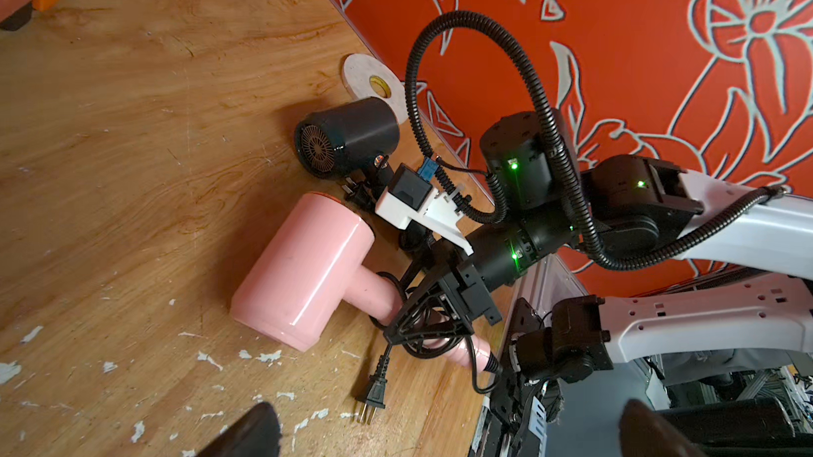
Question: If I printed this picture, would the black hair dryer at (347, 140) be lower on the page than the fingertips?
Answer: No.

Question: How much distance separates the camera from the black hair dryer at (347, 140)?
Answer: Maybe 36.6 cm.

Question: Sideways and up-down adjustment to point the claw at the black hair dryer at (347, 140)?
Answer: Slide 10.8 cm left and 0.4 cm up.

